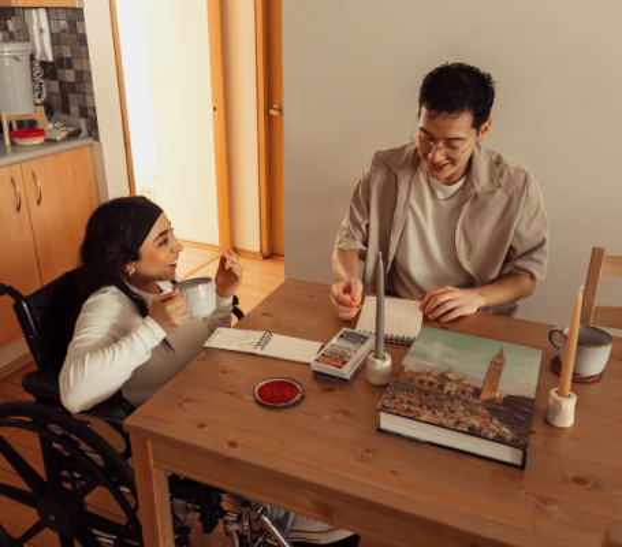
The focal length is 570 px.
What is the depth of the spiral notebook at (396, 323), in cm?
138.7
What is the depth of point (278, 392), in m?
1.111
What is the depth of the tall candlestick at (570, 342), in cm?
93.6
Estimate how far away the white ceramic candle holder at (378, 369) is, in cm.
113.5
